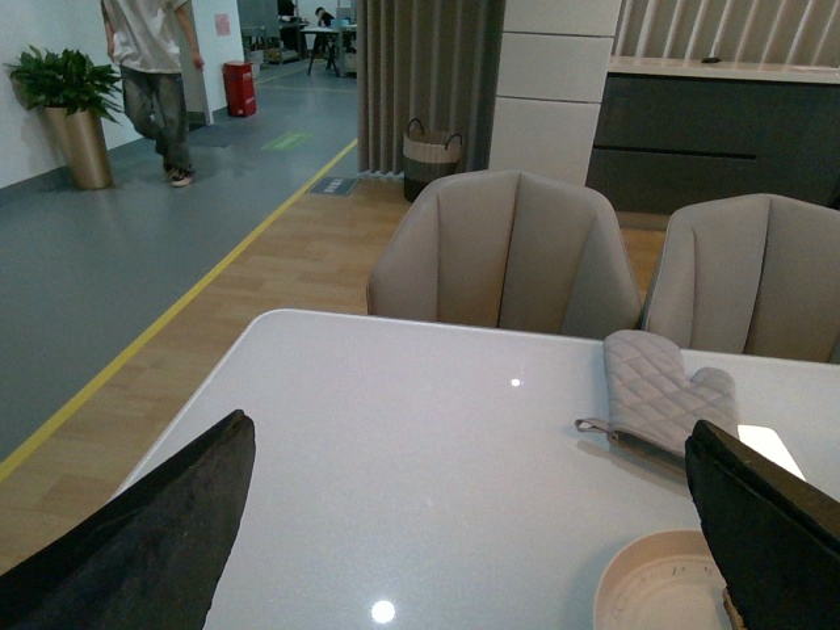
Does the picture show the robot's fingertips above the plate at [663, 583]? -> Yes.
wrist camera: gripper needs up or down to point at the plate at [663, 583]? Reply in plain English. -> I'd say down.
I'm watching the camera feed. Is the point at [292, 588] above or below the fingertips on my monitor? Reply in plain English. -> In the frame, the point at [292, 588] is below the fingertips.
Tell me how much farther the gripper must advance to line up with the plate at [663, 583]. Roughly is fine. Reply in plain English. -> About 19 centimeters, forward only.
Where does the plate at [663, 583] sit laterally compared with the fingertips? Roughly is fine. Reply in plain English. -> Looks like 19 centimeters to the right.
